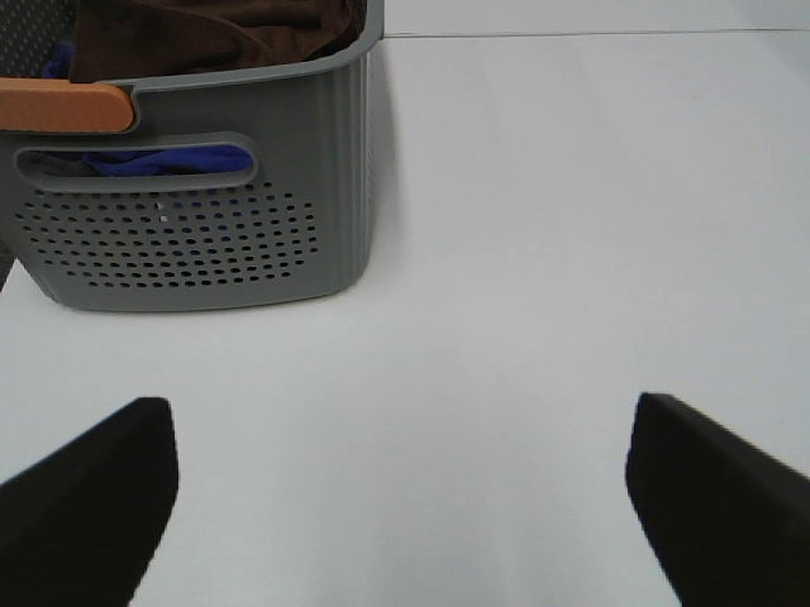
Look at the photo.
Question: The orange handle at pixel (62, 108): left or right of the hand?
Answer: left

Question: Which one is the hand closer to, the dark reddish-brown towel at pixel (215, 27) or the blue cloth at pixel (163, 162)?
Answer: blue cloth

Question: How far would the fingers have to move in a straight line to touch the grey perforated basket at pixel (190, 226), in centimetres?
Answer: 28.6

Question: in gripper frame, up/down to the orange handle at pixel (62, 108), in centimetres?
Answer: up by 4.2

